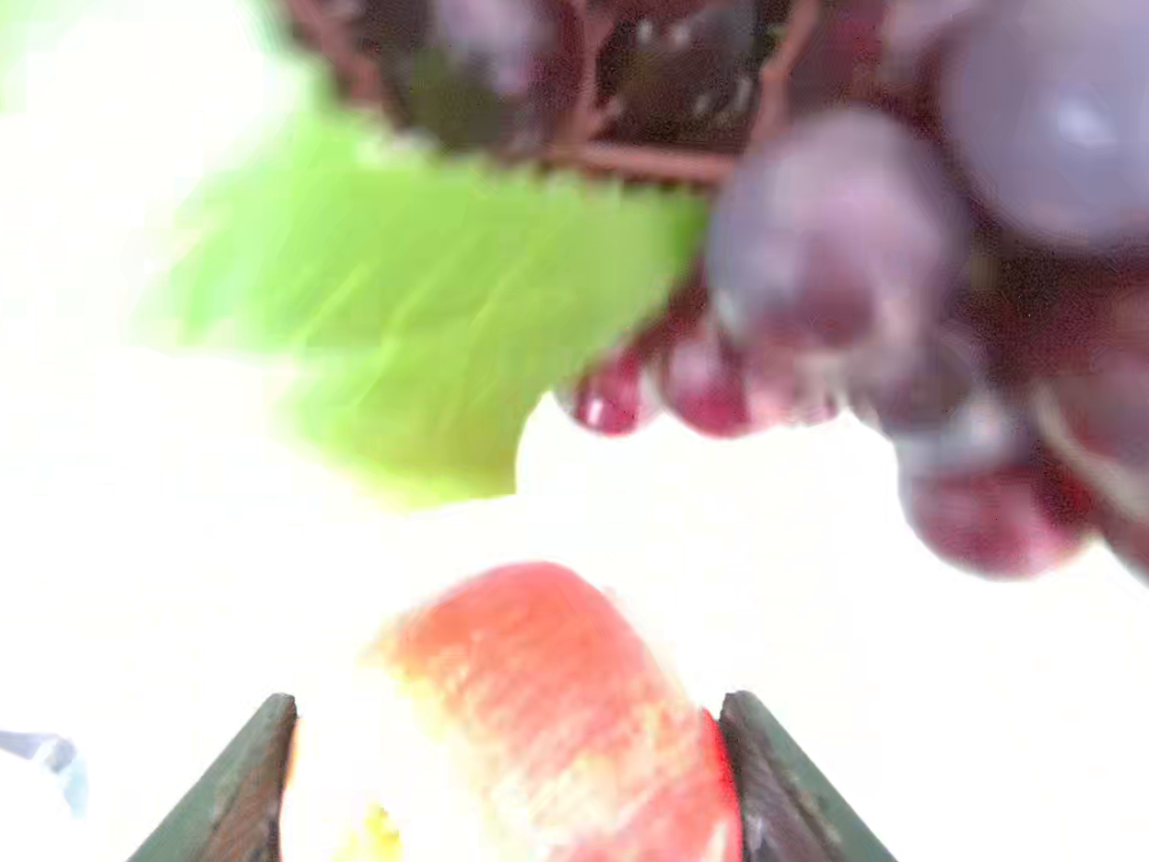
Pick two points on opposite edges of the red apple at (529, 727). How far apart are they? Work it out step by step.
True span: about 5.5 cm
Edge pixels: (297, 727), (716, 727)
Span in the image = 716 - 297 = 419 px
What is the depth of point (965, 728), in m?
0.16
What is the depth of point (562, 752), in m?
0.07
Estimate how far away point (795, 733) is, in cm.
17.4
